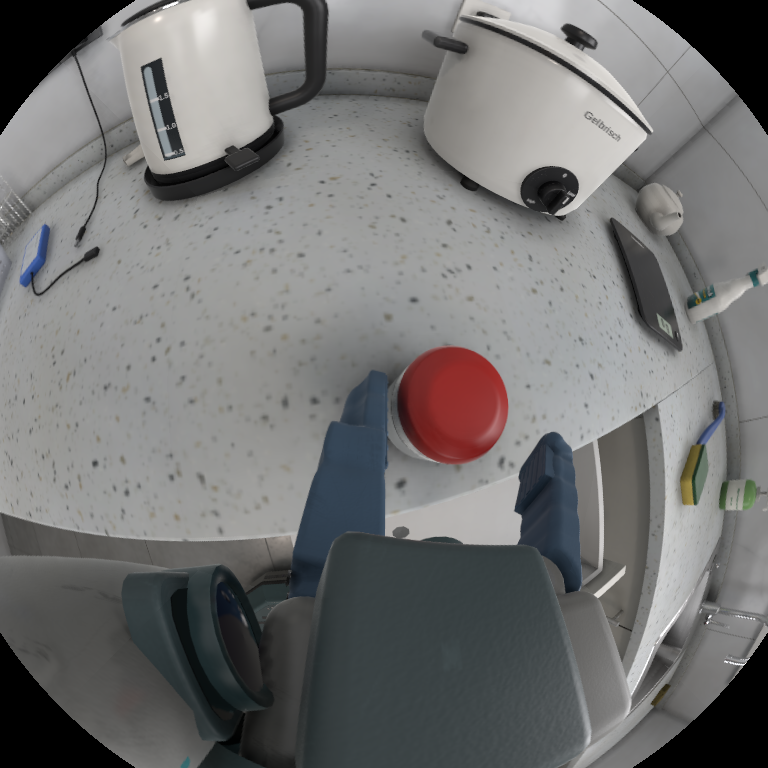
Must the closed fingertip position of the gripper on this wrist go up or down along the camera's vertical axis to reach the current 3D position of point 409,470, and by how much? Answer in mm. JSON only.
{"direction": "down", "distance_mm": 49}

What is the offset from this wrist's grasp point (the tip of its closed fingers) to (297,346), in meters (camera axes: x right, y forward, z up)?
(-0.058, 0.031, 0.034)

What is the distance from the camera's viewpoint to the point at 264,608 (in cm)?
61.3

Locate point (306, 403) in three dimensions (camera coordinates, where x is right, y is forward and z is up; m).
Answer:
(-0.051, 0.175, -0.013)

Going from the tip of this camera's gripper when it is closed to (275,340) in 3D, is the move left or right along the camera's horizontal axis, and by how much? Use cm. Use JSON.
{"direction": "left", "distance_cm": 7.4}

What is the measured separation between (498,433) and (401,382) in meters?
0.06

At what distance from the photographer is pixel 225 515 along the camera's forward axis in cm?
14.9

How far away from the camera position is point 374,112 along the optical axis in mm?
269

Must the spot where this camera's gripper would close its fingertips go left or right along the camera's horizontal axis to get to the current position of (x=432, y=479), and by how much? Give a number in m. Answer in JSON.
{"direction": "right", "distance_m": 0.035}

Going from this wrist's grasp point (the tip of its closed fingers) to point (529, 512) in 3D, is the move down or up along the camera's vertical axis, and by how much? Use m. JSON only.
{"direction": "down", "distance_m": 0.051}

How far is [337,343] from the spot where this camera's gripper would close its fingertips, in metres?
0.06

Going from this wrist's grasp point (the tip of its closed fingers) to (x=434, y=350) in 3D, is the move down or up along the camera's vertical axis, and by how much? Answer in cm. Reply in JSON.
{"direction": "up", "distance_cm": 2.5}

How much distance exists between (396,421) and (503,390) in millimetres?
58

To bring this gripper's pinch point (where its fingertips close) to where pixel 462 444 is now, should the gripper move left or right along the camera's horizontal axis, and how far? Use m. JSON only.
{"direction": "right", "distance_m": 0.038}

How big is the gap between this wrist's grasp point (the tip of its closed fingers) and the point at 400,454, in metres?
0.05

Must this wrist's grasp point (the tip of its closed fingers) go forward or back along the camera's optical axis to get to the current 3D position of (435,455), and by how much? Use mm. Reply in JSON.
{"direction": "back", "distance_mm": 25}

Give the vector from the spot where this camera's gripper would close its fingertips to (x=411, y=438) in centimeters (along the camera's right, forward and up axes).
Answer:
(1.5, -2.3, -1.7)

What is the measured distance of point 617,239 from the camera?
0.945 ft

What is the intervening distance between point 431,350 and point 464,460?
2.25 inches

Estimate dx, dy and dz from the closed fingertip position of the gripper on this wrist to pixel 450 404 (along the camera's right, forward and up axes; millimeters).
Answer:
(32, -25, -1)
